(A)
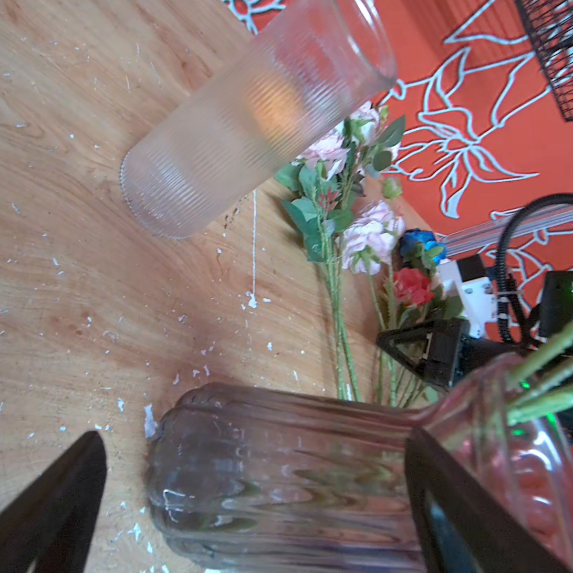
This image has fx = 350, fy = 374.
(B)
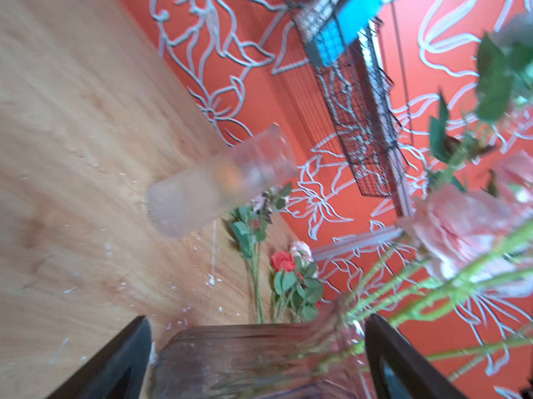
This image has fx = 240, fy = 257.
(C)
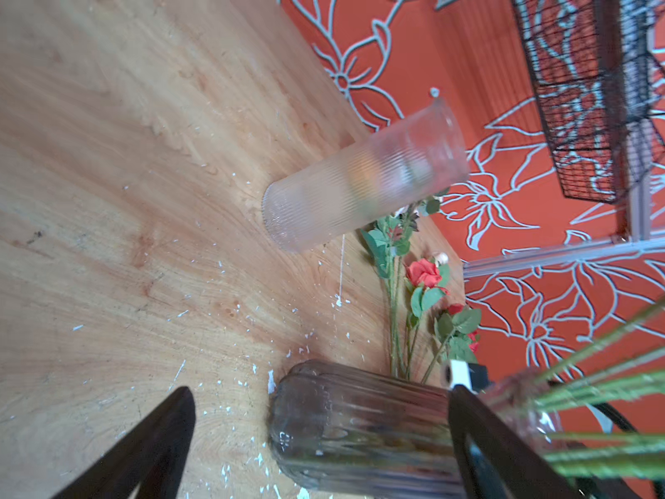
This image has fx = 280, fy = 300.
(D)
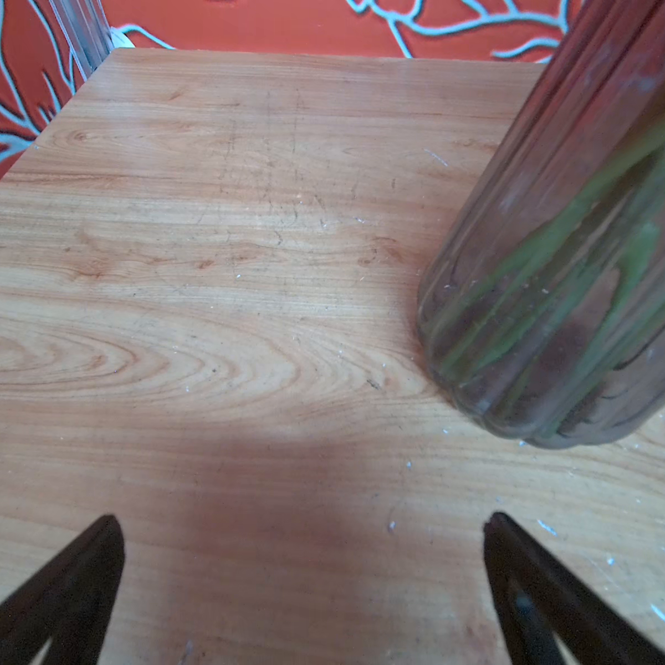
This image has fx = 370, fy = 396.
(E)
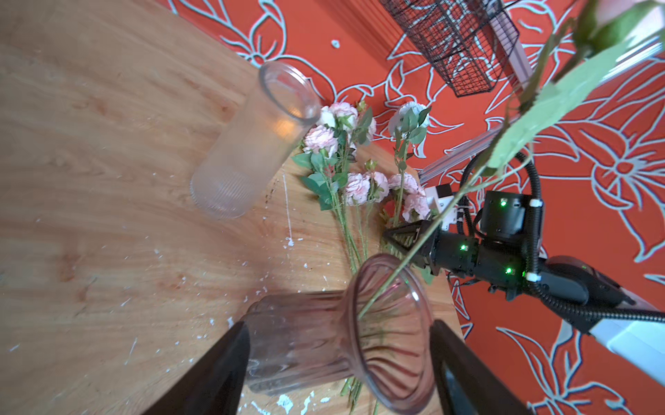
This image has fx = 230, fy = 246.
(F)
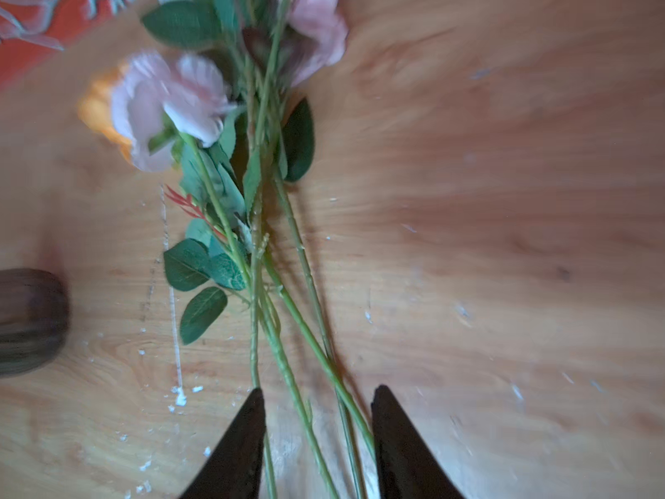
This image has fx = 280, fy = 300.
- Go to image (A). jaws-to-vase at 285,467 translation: 2 cm to the right, then 8 cm down, then 5 cm forward
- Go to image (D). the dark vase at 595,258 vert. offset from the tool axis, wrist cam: 6 cm up
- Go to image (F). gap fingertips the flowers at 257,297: 9 cm
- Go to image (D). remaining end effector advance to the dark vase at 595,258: 4 cm
